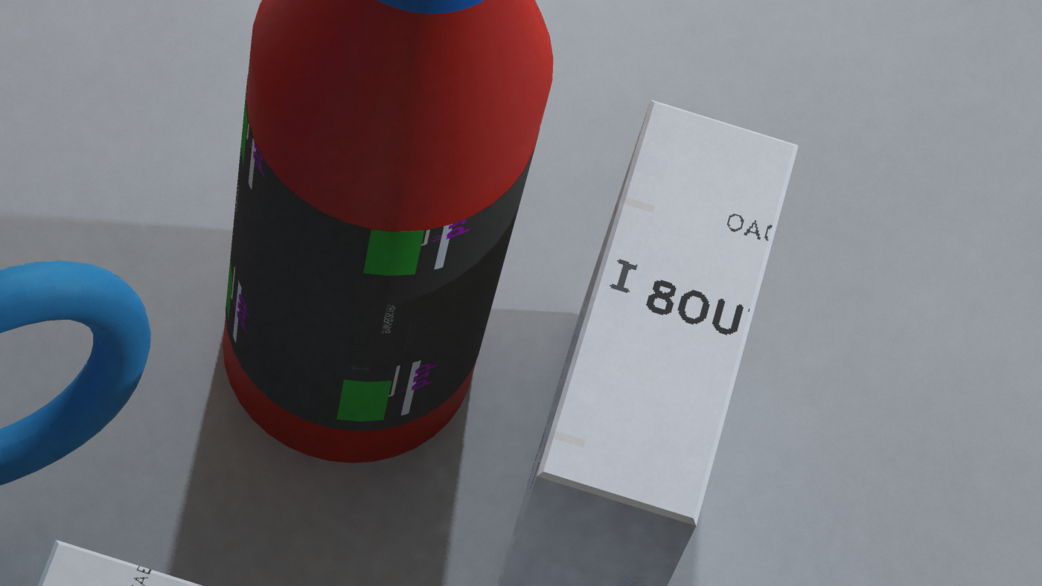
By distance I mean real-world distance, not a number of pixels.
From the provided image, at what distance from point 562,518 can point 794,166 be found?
14.6 centimetres

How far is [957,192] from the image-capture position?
1.967ft

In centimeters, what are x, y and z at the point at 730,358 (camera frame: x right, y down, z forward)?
(3.5, 1.1, 47.9)

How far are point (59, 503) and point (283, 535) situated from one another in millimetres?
43

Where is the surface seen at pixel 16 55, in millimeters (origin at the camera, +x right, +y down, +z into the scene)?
(-104, -49, 584)

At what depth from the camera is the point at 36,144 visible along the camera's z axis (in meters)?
0.575

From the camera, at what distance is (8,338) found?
554 mm

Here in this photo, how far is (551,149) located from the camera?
591mm

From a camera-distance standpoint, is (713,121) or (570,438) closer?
(570,438)

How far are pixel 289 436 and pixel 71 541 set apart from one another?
4.6cm

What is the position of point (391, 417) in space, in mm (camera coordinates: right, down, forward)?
(-24, 24, 536)

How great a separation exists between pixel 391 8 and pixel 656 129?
0.079 metres

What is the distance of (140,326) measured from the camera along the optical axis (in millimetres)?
485

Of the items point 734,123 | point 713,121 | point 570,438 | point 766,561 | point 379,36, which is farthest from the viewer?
point 734,123

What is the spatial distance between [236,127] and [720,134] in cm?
12.6

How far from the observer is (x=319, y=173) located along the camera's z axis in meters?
0.460

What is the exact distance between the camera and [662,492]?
46.5 cm

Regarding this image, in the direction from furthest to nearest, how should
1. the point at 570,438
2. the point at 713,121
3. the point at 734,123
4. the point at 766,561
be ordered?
the point at 734,123 > the point at 766,561 > the point at 713,121 > the point at 570,438

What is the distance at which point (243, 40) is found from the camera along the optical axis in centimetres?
59.3

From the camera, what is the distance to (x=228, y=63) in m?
0.590

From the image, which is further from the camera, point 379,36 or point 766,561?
point 766,561

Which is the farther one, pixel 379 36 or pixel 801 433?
pixel 801 433

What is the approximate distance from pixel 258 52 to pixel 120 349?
0.062m
